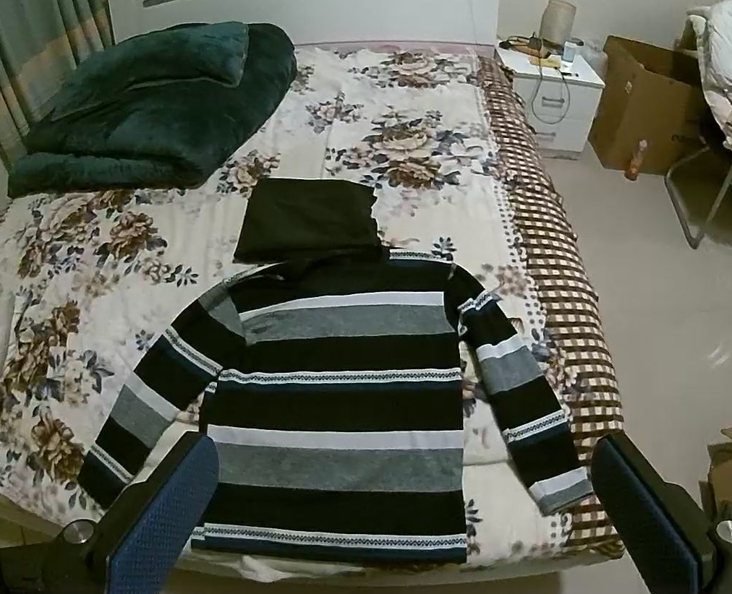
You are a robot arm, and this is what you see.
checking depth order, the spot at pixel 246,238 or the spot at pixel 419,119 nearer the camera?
the spot at pixel 246,238
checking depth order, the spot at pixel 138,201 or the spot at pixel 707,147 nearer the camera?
the spot at pixel 138,201
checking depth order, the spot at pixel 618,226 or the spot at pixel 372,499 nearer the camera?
the spot at pixel 372,499
